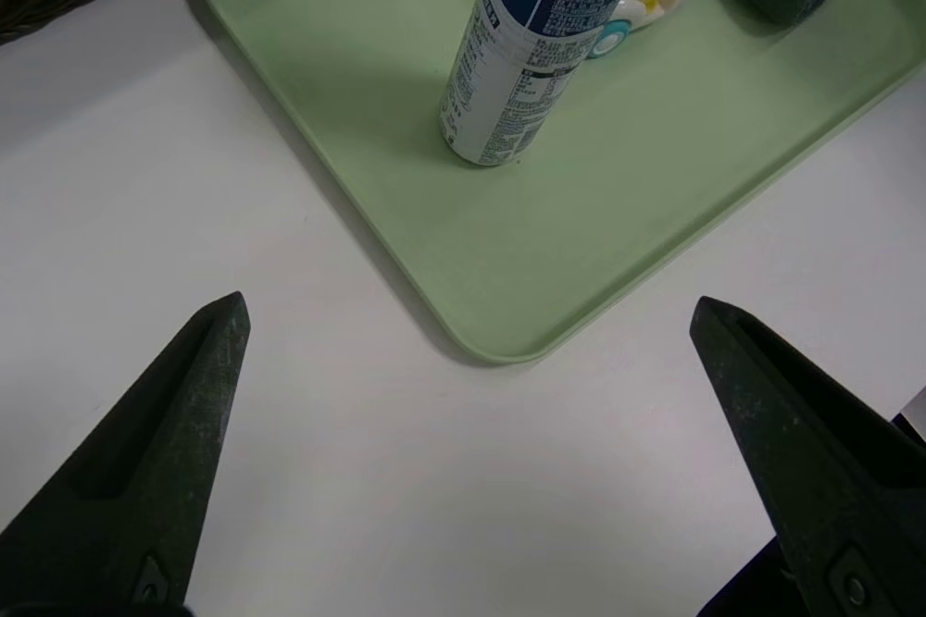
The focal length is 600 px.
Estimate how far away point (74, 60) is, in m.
0.285
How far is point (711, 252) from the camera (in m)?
0.319
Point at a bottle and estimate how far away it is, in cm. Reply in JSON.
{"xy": [531, 37], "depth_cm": 21.1}
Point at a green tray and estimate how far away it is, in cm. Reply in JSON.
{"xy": [527, 238], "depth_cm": 30.2}
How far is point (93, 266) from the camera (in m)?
0.266
